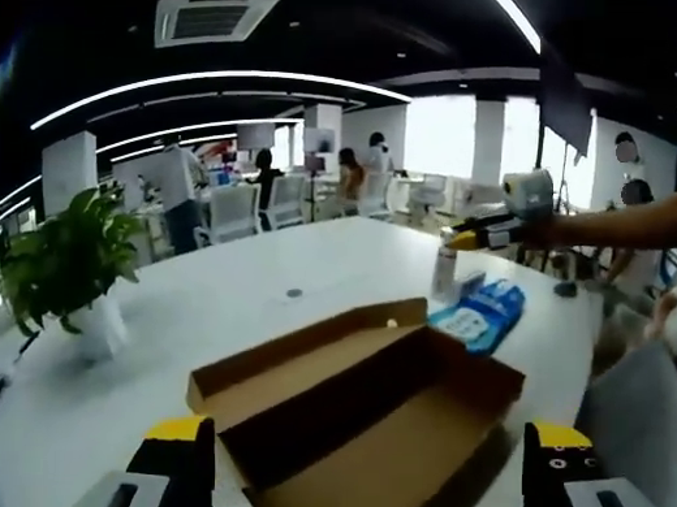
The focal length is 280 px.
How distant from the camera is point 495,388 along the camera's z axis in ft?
0.86

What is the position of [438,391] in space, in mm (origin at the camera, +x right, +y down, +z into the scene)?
(137, 191, 329)

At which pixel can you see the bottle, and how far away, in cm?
(444, 267), 41.5 cm

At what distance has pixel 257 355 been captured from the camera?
1.209 ft

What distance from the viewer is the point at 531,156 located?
3.46 meters

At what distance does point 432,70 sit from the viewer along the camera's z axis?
11.390 ft

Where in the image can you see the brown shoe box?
[369,429]

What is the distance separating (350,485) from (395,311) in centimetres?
26.0

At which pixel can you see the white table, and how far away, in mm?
[199,332], 490 mm

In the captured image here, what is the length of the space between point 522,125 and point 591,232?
4.60 m

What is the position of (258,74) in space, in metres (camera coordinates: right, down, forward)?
(-1.268, -2.740, 3.399)

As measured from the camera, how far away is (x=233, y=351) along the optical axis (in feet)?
1.43

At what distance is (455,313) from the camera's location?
0.47 m

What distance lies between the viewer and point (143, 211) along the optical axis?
271.5 centimetres

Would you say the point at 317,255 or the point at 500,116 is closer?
the point at 317,255

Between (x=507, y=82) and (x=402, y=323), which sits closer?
(x=402, y=323)

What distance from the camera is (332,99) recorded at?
5.41 meters

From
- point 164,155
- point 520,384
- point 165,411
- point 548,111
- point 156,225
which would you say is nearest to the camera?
point 520,384

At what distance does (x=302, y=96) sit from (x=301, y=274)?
575.9 centimetres

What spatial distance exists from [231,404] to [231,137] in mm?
7523
